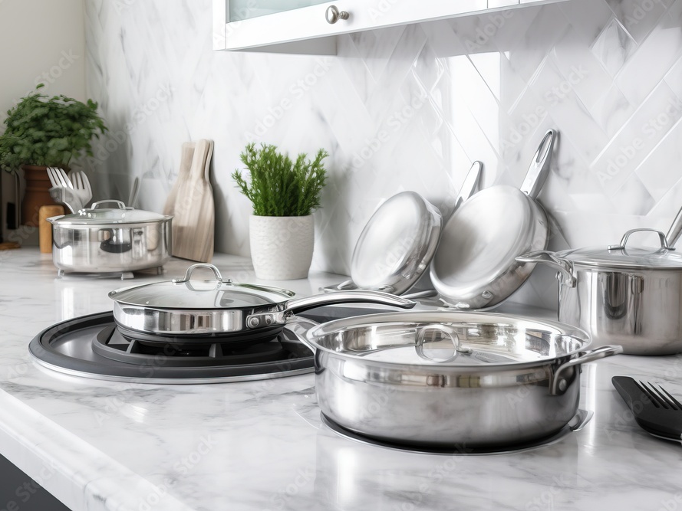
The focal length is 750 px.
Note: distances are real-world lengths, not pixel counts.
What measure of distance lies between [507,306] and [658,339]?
39cm

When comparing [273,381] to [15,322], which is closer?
[273,381]

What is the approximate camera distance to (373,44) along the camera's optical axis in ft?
5.04

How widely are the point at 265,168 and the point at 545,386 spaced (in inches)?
41.2

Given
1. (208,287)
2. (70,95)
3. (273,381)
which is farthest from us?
(70,95)

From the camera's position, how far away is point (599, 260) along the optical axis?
96 cm

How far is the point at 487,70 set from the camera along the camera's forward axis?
1315 millimetres

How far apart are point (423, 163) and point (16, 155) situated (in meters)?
1.31

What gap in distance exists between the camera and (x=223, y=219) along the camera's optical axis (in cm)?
200

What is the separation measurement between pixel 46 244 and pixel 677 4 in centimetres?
166

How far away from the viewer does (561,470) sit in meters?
0.59

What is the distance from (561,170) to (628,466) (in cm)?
71

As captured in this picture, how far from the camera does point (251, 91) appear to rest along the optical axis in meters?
1.88

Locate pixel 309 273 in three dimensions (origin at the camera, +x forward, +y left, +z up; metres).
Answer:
(1.71, 0.07, -0.04)

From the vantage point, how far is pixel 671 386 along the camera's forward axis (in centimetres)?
84

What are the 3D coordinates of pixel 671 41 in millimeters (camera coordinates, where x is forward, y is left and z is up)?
(1071, -471, 305)

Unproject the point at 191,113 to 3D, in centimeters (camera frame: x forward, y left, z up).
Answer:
(209, 42, 40)

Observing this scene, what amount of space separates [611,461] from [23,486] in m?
0.54

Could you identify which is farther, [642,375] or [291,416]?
[642,375]

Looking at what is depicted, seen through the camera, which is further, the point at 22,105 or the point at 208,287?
the point at 22,105

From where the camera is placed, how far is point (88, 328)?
44.2 inches

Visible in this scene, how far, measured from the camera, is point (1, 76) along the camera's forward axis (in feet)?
7.70

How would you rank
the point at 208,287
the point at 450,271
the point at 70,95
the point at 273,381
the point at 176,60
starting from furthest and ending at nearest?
the point at 70,95 → the point at 176,60 → the point at 450,271 → the point at 208,287 → the point at 273,381
